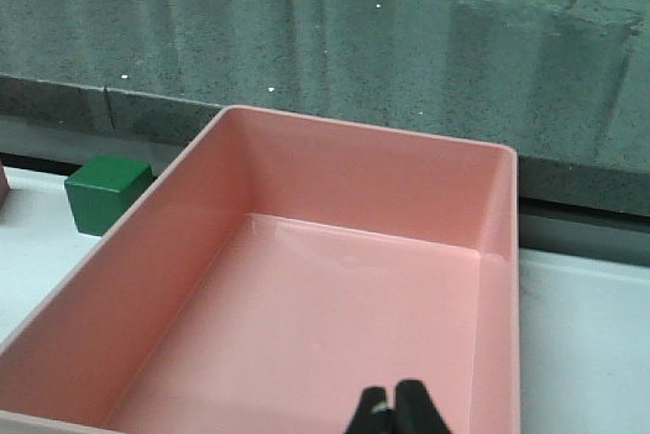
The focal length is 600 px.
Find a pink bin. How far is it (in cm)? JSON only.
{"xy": [283, 339], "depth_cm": 43.2}
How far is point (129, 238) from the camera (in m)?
0.37
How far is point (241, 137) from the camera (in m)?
0.51
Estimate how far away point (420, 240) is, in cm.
54.2
